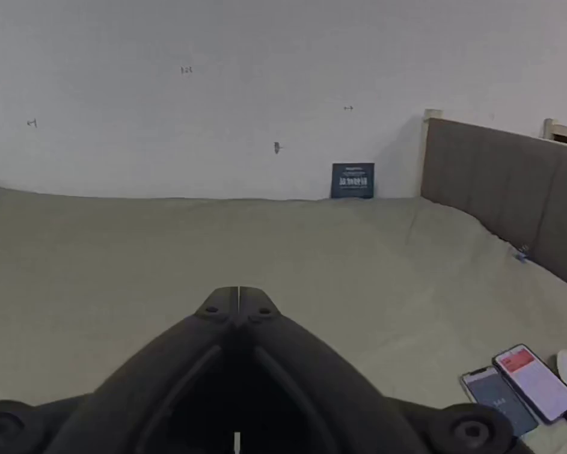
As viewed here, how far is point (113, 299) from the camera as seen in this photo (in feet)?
1.921

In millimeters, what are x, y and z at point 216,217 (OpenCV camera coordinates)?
(-198, -24, 1010)

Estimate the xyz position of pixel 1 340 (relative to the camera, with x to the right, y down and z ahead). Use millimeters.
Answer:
(-432, 214, 411)

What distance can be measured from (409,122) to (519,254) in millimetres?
734

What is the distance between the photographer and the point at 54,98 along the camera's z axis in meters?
1.015

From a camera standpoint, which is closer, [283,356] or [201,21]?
[283,356]

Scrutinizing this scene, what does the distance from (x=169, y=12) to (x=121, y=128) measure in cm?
45.8

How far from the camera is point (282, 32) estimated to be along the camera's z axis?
1.065m

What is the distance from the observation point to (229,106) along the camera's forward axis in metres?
1.138

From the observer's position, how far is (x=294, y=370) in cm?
7.6

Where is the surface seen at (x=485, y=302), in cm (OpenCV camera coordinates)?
(39.9, 16.8, 61.1)

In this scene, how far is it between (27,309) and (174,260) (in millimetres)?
341

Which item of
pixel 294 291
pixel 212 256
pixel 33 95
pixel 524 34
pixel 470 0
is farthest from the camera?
pixel 524 34

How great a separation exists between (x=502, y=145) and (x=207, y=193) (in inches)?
39.02

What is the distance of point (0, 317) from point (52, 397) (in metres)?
0.215

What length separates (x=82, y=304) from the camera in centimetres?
54.9

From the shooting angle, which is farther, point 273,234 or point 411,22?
point 411,22

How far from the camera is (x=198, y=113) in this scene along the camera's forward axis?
1129 mm

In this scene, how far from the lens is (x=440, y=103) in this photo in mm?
1260

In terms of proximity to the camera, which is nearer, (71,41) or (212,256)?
(212,256)

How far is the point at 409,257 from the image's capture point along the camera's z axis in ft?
2.614

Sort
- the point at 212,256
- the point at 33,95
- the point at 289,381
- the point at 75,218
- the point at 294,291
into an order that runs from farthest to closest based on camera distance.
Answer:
the point at 33,95, the point at 75,218, the point at 212,256, the point at 294,291, the point at 289,381

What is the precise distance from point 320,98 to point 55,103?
39.77 inches
